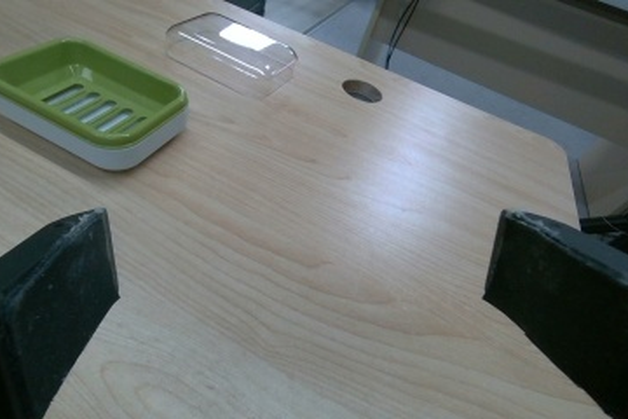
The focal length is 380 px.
(1) will need to grip the green soap dish, how wide is it
(in centimeters) Tell me briefly.
Solution: Best guess: 13.1 cm.
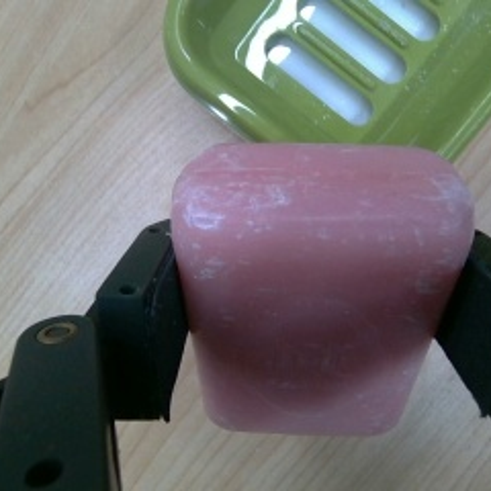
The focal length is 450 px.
(2) will need to grip the pink soap bar, how wide is it
(in centimeters) Tell me briefly.
Solution: Best guess: 5.0 cm.
